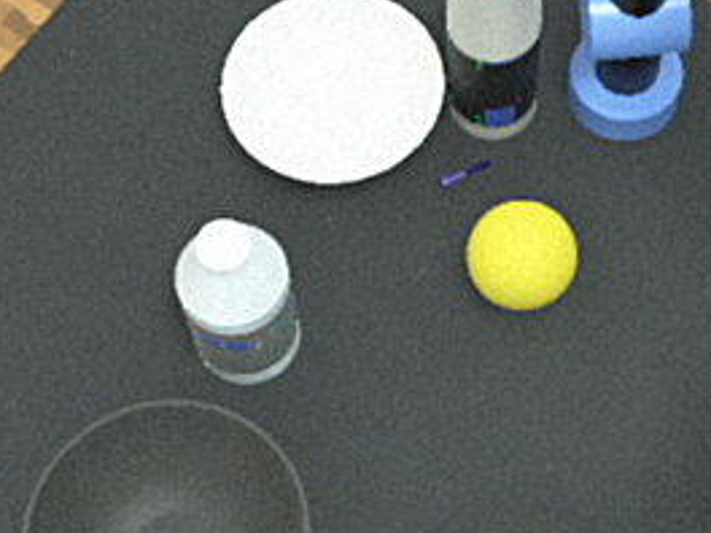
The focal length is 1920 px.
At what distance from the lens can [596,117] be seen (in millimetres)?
1219

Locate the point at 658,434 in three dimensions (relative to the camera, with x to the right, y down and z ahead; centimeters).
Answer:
(18.2, 10.1, 115.5)

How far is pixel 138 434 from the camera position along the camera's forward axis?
1.13 m

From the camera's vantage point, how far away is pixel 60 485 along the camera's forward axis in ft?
3.66

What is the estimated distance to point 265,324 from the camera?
3.658ft

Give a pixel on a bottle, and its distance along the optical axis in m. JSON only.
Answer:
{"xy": [494, 44], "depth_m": 1.140}

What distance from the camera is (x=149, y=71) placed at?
1.28 m

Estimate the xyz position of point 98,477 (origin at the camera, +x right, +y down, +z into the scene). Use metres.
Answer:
(-0.151, 0.124, 1.133)

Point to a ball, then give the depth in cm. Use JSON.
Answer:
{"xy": [521, 254], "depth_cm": 113.9}

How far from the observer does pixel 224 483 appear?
114.3 centimetres

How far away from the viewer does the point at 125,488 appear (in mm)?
1144

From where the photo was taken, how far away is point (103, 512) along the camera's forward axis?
1139 mm
